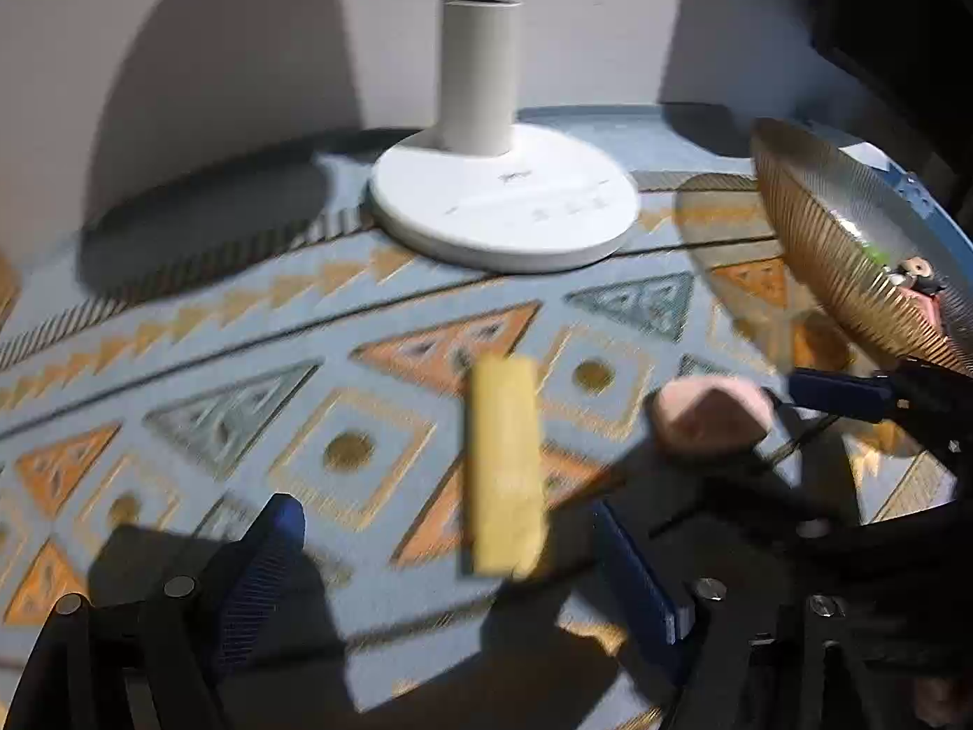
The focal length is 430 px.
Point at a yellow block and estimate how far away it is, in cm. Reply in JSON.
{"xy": [508, 521], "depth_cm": 12.2}
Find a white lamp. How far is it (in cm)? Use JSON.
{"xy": [480, 190], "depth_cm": 21.2}
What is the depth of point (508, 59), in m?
0.186
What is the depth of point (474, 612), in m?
0.118
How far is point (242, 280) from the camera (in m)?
0.201
